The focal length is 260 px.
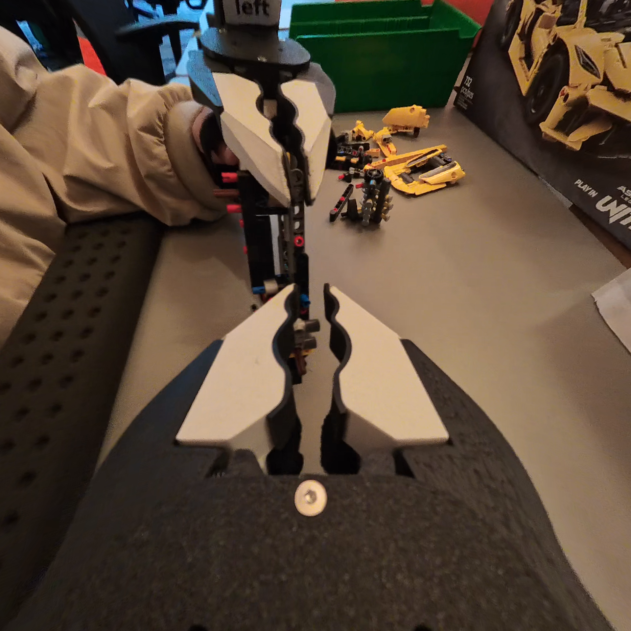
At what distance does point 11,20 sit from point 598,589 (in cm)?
391.8

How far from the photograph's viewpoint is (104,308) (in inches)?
9.38

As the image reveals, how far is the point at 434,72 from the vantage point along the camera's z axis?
434 millimetres

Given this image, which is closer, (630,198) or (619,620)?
(619,620)

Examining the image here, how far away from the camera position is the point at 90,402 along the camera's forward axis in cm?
19.9

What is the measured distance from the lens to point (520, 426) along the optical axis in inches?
7.87

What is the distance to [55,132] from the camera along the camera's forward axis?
0.900 feet

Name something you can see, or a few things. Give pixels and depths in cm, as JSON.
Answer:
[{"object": "grey desk", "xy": [444, 280], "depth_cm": 27.5}, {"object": "green bin", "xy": [375, 61], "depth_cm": 41.4}]

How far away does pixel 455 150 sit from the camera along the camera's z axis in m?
0.407

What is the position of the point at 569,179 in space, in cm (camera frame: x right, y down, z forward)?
(31.4, -16.8, 32.8)

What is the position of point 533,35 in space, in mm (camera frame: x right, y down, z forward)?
(276, -355, 336)

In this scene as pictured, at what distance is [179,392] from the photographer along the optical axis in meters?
0.075

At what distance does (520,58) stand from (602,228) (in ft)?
0.840

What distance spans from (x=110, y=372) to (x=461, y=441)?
25.6cm

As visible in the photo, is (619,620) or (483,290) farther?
(483,290)

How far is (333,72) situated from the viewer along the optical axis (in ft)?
1.391

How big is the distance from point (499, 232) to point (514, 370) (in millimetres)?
176
